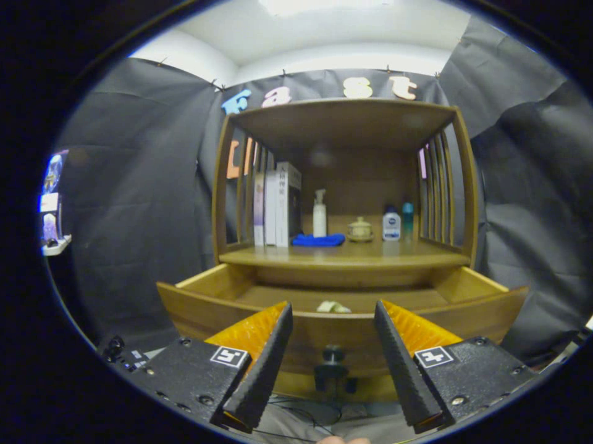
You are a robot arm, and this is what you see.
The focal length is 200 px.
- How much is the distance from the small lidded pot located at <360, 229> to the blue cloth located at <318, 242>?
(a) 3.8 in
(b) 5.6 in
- (b)
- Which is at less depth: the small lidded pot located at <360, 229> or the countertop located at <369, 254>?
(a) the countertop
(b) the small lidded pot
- (a)
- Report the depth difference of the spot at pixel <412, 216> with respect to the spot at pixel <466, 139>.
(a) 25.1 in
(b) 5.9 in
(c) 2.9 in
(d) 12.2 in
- (d)
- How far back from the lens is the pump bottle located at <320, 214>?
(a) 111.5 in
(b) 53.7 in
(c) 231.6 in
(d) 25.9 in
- (d)
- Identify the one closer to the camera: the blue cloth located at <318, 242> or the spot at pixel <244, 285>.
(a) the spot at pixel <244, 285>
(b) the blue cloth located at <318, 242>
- (a)
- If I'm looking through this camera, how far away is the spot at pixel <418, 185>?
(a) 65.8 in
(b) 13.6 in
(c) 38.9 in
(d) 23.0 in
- (d)
